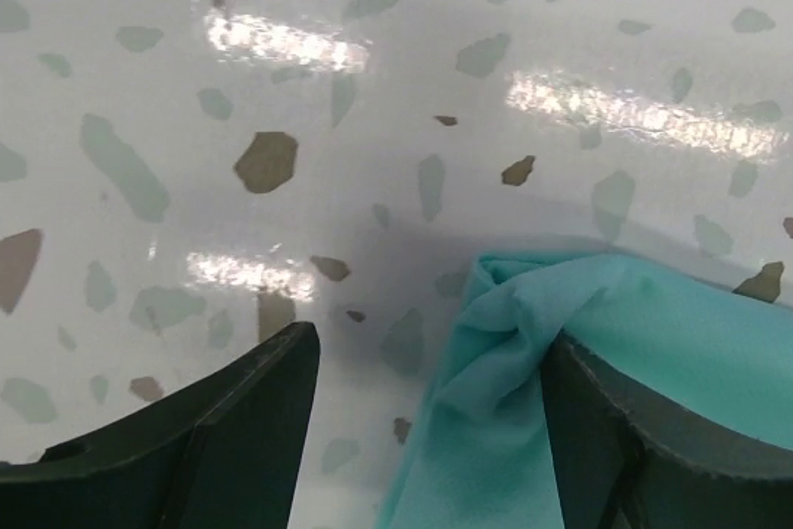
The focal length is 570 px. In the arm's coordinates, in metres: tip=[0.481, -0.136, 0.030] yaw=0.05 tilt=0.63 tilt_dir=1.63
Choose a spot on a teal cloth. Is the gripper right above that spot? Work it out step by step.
Teal cloth: at (469, 515)
Where the gripper would land: (429, 316)
Offset right in the image ≈ 0.012 m
Offset up in the image ≈ -0.062 m
Image right, in the arm's axes = (cos(yaw), sin(yaw)) = (cos(0.05), sin(0.05)) = (0.999, 0.050)
Image up, in the arm's axes = (-sin(yaw), cos(yaw)) = (-0.050, 0.999)
Move = offset right × image right + offset up × image up = 0.012 × (0.999, 0.050) + (-0.062) × (-0.050, 0.999) = (0.015, -0.061) m
New position = tip + move = (0.481, -0.136) + (0.015, -0.061) = (0.496, -0.197) m
Distance to move = √(0.015² + (-0.061)²) = 0.063 m
Lined up (within 0.02 m)? 0.063 ≥ 0.02, so no
